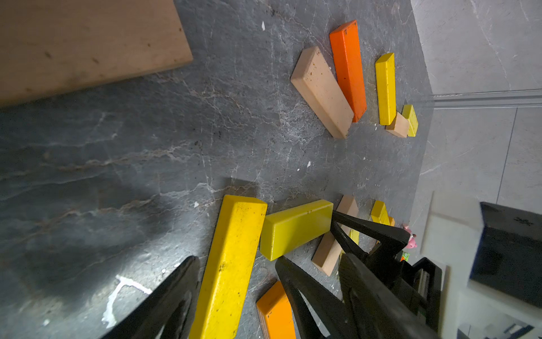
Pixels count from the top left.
Query: Is the orange block at 343,37 leftward or rightward of the gripper?
Result: right
Query: Which way is the tan block at 313,80 from the fingertips, left or right, and how far?
Result: right: 3.4 centimetres
Query: Estimate the gripper-frame move that brings the fingertips to the long yellow block at 384,65.
Result: right: 15.0 centimetres / up: 8.2 centimetres / forward: 21.1 centimetres
Query: To point directly at the orange block at 343,37, which way does the arm need to shift in the wrist camera view, upward or downward?
Result: up
Query: My hand camera: how far up or down to the tan block at 313,80 from my aim?
Result: up: 7.5 centimetres
Query: How much more forward travel do the fingers need to be level with the orange block at 343,37?
Result: 13.5 centimetres
Query: Compute the distance along the gripper's forward axis from the finger tips to the tan block at 313,80.
Result: 9.6 centimetres
